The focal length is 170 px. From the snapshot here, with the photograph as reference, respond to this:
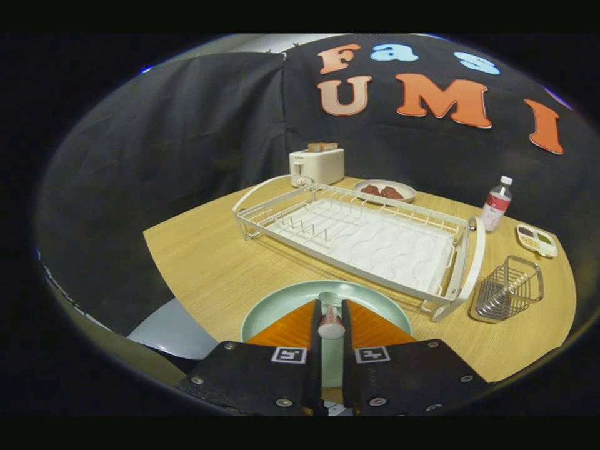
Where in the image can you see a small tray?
(537, 240)

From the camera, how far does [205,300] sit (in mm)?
266

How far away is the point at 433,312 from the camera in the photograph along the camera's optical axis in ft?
0.59

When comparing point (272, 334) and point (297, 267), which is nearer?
point (272, 334)

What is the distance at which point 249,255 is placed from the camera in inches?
14.20

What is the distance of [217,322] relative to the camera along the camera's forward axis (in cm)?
22.6

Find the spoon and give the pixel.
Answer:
(330,317)

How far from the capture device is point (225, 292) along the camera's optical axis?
0.919ft

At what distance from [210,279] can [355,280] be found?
0.28m

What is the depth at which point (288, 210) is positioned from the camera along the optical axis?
49.9 centimetres

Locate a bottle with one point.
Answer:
[496, 204]

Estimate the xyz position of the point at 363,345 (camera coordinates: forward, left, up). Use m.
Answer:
(0.069, -0.031, -0.064)

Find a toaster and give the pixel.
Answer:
[316, 165]

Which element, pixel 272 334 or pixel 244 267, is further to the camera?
pixel 244 267

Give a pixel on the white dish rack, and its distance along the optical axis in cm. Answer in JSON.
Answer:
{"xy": [357, 240], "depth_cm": 35.5}

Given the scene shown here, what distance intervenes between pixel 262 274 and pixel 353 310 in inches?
9.03

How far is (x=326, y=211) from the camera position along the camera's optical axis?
0.47m

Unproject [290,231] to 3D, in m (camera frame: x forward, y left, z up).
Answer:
(0.416, 0.022, -0.016)

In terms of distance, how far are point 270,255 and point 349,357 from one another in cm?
30.2

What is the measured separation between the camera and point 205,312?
0.799 ft

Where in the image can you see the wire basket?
[509, 290]

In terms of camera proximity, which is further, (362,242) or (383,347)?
(362,242)

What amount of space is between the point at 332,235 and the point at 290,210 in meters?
0.17
